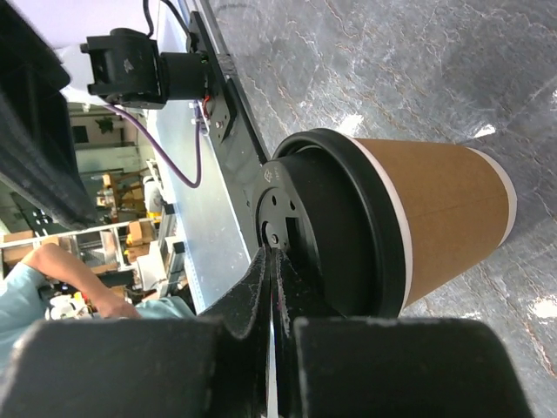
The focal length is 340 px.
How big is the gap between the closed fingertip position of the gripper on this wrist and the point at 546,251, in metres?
0.124

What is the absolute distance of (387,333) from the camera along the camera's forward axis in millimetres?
33

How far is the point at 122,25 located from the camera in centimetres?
70.4

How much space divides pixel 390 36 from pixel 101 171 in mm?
4167

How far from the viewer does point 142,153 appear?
3.981 meters

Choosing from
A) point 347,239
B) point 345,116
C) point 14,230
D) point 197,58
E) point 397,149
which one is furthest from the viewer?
point 14,230

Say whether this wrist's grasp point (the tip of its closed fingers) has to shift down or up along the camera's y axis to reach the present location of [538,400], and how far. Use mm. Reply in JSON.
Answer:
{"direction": "down", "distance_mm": 73}

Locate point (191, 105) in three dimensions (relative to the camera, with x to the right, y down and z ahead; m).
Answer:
(-0.149, -0.180, 0.588)

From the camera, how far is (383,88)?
220 mm

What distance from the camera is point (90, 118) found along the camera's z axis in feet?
12.404

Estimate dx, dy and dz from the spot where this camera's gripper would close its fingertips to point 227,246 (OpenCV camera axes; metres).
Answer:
(-0.077, 0.037, 0.398)

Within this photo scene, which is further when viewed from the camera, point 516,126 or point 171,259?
point 171,259

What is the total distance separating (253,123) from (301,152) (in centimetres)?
28.3

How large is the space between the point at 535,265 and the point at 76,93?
45.3cm

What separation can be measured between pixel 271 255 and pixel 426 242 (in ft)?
0.188

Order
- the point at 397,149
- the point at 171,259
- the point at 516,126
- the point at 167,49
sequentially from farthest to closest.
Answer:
the point at 171,259, the point at 167,49, the point at 516,126, the point at 397,149

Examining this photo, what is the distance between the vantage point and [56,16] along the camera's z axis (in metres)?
0.647

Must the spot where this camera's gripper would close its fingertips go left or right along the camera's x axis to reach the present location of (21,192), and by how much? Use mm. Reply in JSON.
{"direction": "left", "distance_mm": 103}

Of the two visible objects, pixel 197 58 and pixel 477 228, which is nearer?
pixel 477 228

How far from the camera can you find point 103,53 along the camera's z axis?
39.1 cm

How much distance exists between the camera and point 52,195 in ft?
0.464

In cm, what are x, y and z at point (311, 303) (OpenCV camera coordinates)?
(0.9, 2.4, 8.8)

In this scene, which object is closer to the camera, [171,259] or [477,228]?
[477,228]

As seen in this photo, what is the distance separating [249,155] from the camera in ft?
1.368

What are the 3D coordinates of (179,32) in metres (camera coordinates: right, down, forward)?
(-0.170, -0.310, 0.591)
